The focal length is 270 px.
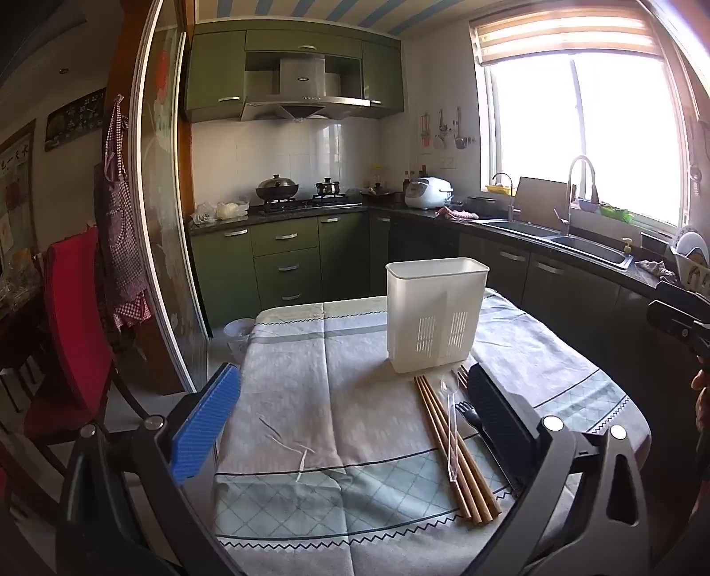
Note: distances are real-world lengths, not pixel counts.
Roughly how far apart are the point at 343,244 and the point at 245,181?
97.3 centimetres

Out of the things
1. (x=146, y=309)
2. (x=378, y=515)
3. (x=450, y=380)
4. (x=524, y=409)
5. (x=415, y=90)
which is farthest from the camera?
(x=415, y=90)

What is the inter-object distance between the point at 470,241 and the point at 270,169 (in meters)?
1.680

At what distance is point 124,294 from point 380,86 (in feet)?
7.496

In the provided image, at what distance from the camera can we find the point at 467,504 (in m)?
0.191

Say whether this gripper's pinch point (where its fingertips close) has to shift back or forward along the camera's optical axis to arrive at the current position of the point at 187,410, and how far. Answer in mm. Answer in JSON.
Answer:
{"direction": "back", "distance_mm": 57}

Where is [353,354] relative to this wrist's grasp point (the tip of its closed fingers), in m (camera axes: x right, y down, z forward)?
(0.002, 0.073, 0.320)

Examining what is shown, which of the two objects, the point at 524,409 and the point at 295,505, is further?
the point at 295,505

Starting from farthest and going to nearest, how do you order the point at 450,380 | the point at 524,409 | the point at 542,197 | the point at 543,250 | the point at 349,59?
the point at 349,59
the point at 542,197
the point at 543,250
the point at 450,380
the point at 524,409

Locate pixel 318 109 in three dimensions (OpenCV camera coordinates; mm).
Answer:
(-265, -1398, 1762)

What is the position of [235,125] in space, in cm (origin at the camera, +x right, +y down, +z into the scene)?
(-94.7, -133.6, 177.3)

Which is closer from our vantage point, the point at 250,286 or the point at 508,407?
the point at 508,407

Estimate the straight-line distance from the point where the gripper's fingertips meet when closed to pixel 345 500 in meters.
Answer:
0.192

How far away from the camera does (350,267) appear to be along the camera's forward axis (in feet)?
6.811

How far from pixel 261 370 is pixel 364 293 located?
1.826 meters

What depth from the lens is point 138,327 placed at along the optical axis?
1023 mm

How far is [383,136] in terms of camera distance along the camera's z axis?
91.59 inches

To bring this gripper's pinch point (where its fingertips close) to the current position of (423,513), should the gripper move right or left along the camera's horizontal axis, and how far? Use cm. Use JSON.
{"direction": "right", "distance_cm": 6.8}

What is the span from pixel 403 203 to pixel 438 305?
1.740 meters

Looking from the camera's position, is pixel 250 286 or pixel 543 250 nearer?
pixel 543 250

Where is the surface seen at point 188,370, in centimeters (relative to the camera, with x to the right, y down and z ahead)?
(-68.1, 33.4, 95.3)

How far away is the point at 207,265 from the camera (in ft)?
5.212

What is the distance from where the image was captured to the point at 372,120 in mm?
2264

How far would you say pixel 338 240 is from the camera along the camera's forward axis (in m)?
1.946

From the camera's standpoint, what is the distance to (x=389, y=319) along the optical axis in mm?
392

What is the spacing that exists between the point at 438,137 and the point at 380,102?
0.559 m

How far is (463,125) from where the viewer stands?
1.583 metres
